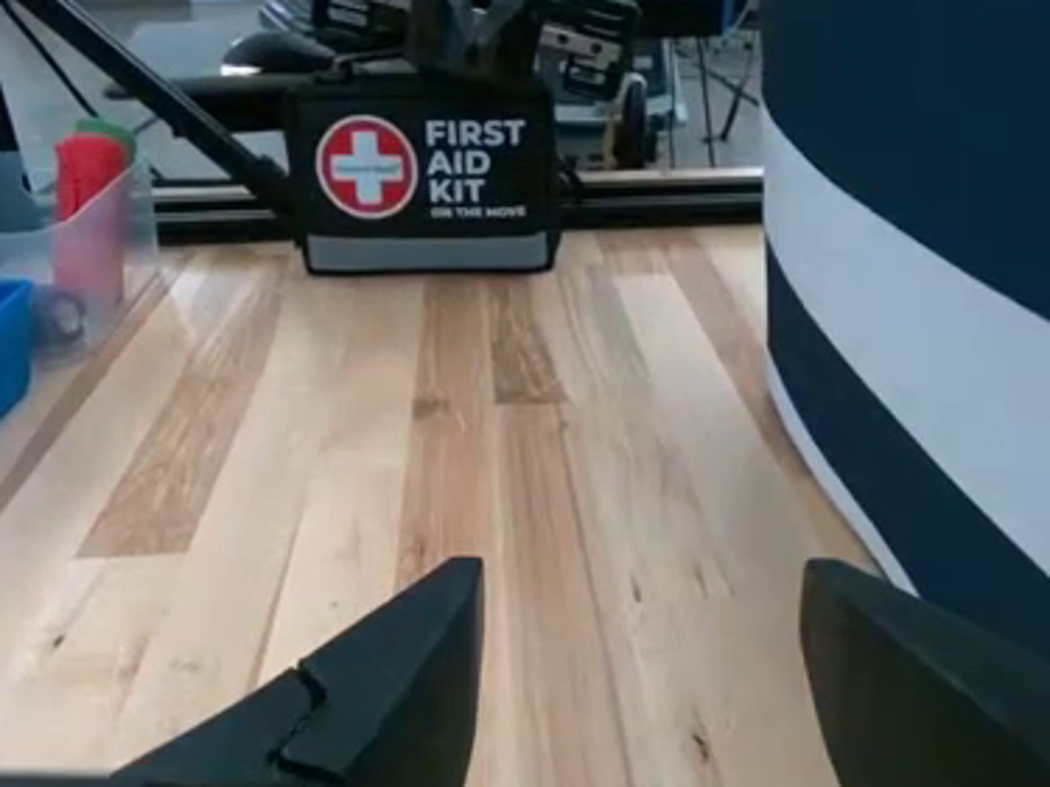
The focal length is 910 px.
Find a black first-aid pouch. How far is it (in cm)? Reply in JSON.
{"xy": [424, 155], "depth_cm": 59.5}
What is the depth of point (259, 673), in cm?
31.4
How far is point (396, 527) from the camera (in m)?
0.39
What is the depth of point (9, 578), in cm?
35.9
